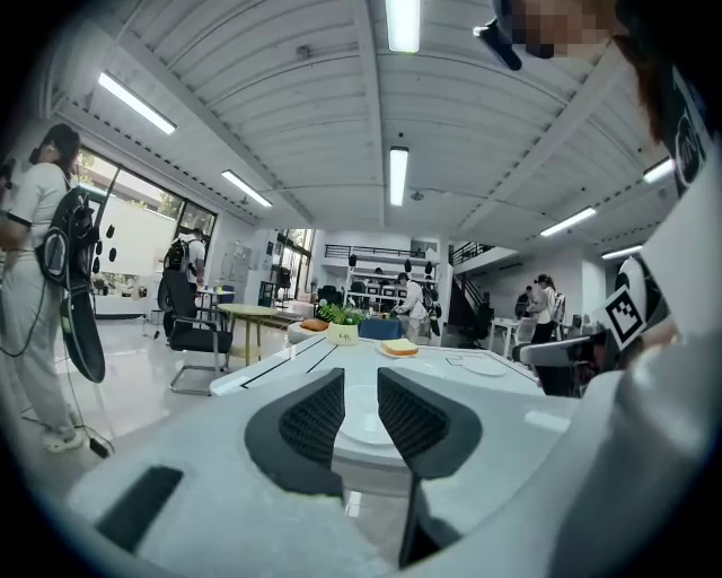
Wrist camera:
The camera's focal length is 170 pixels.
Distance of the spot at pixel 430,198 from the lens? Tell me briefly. About 9.2 feet.
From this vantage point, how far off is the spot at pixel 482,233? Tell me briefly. 11.7 feet.
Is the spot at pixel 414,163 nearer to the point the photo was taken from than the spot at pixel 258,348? No
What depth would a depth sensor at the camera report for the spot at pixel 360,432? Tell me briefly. The spot at pixel 360,432 sits about 0.6 feet away.
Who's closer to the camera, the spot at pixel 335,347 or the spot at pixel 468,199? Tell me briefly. Looks like the spot at pixel 335,347.
